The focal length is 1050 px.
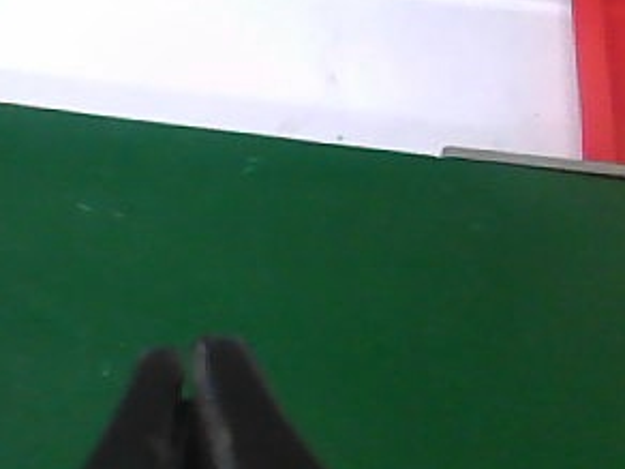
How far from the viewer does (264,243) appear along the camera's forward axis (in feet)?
1.16

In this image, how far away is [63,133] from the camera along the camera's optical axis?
1.205 feet

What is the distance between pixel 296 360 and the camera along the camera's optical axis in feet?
1.09

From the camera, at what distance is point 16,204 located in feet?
1.15

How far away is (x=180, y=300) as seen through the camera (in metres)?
0.34

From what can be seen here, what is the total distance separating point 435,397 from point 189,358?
7.5cm

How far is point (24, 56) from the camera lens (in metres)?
0.47

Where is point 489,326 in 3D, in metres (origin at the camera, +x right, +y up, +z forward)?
(0.055, -0.028, 0.346)

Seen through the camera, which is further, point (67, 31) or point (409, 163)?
point (67, 31)

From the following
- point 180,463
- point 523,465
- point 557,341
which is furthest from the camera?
point 557,341

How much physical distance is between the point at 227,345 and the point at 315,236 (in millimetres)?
246

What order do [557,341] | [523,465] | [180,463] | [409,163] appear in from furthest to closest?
[409,163]
[557,341]
[523,465]
[180,463]

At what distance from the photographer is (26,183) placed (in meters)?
0.36

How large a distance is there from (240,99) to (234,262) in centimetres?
14.1

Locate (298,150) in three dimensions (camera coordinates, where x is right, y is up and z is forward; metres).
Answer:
(-0.005, 0.029, 0.373)

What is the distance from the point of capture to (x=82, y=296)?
0.34 metres

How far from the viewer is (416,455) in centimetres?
32.1

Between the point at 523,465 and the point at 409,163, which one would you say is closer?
the point at 523,465

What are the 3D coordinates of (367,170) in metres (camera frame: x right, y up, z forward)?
(0.019, 0.022, 0.372)

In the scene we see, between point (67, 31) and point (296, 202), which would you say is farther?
point (67, 31)

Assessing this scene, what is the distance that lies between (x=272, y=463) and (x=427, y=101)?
401 millimetres

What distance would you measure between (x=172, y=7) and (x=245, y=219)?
0.18 m

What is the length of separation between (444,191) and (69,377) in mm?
142
